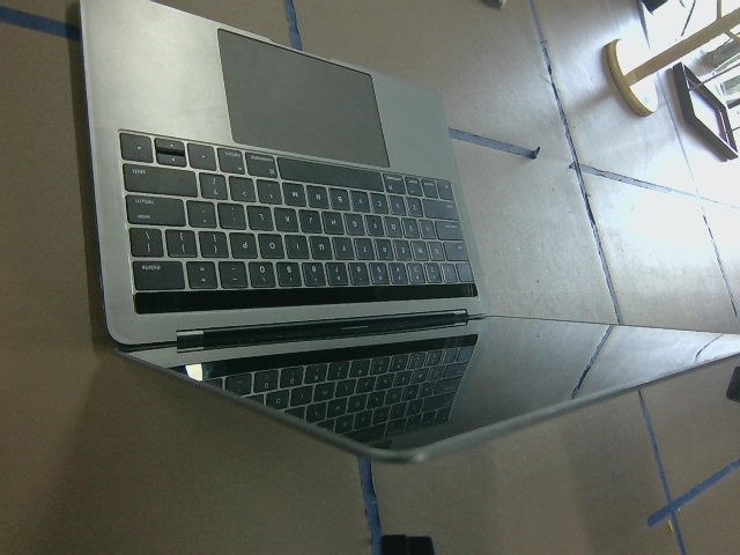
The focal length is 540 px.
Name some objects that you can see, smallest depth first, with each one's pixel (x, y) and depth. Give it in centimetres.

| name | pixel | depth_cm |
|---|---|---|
| silver laptop | [285, 234] | 35.0 |
| round wooden stand | [633, 79] | 84.2 |
| dark rectangular frame | [687, 83] | 101.9 |

